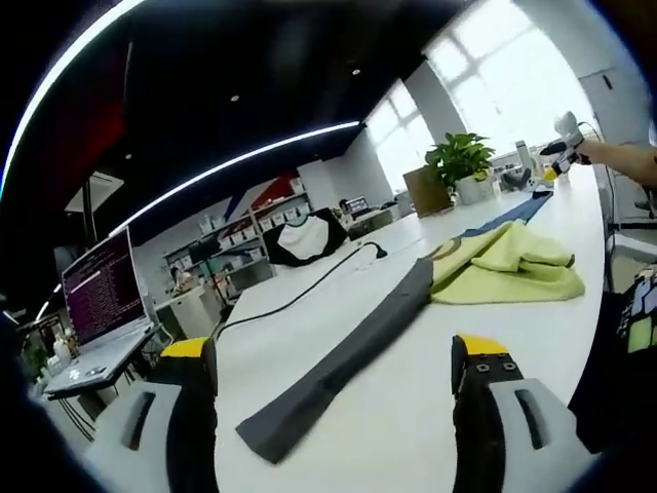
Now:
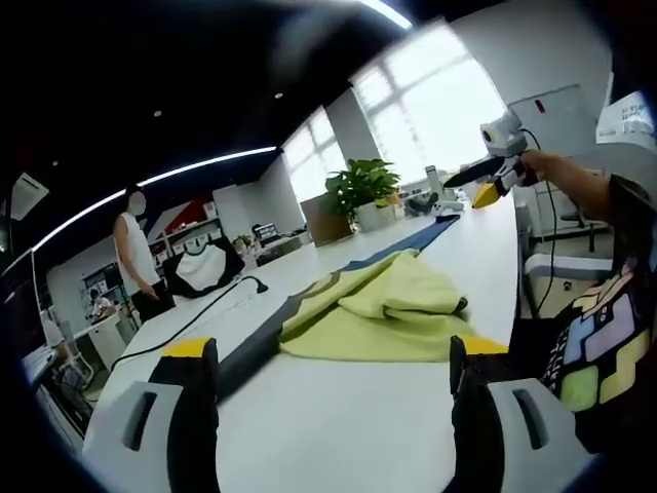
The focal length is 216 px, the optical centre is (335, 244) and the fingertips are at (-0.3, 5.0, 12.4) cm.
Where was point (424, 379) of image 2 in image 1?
[561, 313]
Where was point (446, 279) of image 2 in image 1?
[556, 242]
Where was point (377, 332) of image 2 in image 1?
[513, 281]
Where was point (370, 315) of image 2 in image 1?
[504, 269]
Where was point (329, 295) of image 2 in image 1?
[460, 256]
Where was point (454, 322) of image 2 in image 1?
[569, 272]
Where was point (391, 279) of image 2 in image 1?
[517, 241]
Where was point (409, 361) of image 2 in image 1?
[546, 300]
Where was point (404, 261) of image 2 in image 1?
[520, 228]
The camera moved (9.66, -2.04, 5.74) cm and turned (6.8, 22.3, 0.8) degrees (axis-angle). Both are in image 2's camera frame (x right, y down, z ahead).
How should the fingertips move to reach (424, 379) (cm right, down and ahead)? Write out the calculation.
Match in image 1: (561, 313)
Lens distortion: noticeable, but triangulation still works here
With the camera's turn undone = (561, 313) rotated by (-6.8, -22.3, -0.8) degrees = (437, 319)
Disparity in y = 319 - 379 = -60 px
Pixels from centre = 319 - 244 = 75 px
Depth = (focal length × move down - pixels from centre × move ahead) / disparity = (216 × (-2.04) - 75 × 5.74) / (-60) = (-440.64 - 430.5) / (-60) = -871.14 / (-60) = 14.5 cm
Right of the camera ≈ 7.5 cm
Down from the camera ≈ 11.4 cm
From the fingertips = (right, down, depth) - fingertips = (7.5, 11.4, 14.5) - (-0.3, 5.0, 12.4) = (7.8, 6.4, 2.1) cm
Between the fingers? no
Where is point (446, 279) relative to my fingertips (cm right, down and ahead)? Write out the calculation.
Match in image 1: (556, 242)
Lens distortion: too large to triangulate
Estimated depth ≈ 24.3 cm
Right of the camera ≈ 13.8 cm
Down from the camera ≈ 4.5 cm
From the fingertips = (right, down, depth) - fingertips = (13.8, 4.5, 24.3) - (-0.3, 5.0, 12.4) = (14.1, -0.5, 11.9) cm
Between the fingers? no
